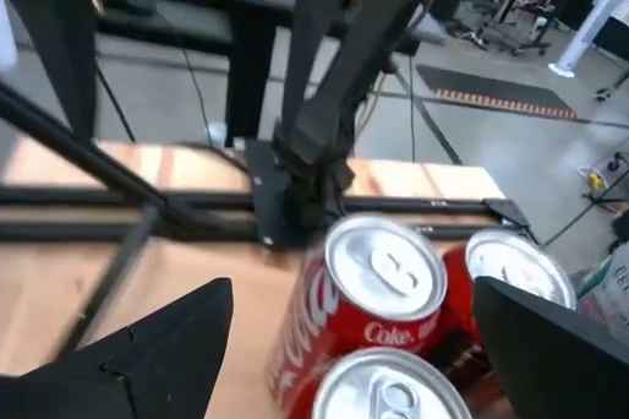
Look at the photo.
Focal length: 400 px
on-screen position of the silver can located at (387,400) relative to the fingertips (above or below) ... below
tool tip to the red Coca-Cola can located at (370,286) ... 5.2 centimeters
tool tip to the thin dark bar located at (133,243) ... 18.9 centimeters
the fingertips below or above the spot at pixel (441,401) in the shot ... above
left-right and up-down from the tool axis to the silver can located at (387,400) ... right 1.1 centimeters and down 4.5 centimeters
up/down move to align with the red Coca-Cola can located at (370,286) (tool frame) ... down 2.4 centimeters
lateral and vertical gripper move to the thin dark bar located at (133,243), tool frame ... left 12.8 centimeters and down 4.4 centimeters
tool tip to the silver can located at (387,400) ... 4.7 centimeters
